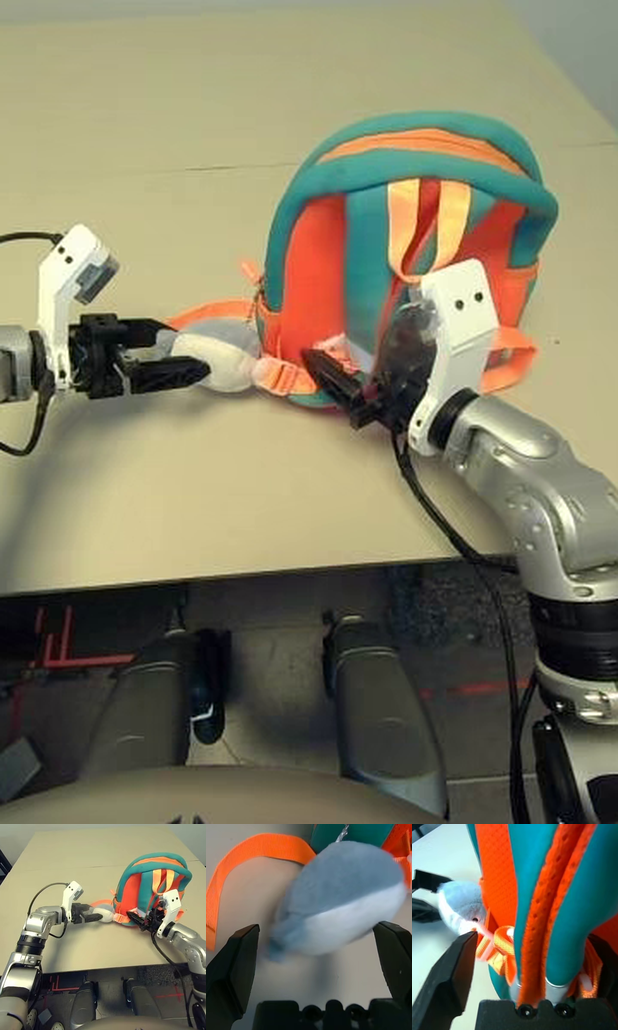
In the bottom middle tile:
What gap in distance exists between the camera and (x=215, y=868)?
0.171 metres

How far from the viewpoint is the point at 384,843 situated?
15.7cm

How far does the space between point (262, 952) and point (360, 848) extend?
4.38 inches

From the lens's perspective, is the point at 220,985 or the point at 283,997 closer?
the point at 220,985

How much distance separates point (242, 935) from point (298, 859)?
0.137 metres

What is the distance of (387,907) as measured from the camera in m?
0.118

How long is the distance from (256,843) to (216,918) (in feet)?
0.284

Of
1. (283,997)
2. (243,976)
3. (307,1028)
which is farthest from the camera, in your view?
(283,997)

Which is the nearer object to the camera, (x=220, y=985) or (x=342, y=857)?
(x=220, y=985)

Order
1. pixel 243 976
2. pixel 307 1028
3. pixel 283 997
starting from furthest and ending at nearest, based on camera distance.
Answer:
1. pixel 283 997
2. pixel 243 976
3. pixel 307 1028

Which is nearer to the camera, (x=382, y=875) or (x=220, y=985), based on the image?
(x=220, y=985)

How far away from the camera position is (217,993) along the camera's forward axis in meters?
0.075

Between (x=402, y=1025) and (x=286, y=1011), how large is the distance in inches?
1.43

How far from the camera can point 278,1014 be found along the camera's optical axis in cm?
6.7

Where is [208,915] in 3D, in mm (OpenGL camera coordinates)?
(-82, 9, -158)

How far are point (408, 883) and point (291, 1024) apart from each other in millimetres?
154

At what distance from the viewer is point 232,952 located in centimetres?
8.8

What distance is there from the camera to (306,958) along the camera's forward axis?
179 mm

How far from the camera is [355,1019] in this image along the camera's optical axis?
0.219 ft

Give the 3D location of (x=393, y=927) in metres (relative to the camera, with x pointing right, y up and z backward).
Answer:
(0.045, 0.000, -0.109)

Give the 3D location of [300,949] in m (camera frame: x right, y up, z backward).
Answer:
(-0.005, -0.014, -0.124)

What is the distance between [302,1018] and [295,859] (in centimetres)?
18.0

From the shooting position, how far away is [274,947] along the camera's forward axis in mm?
174
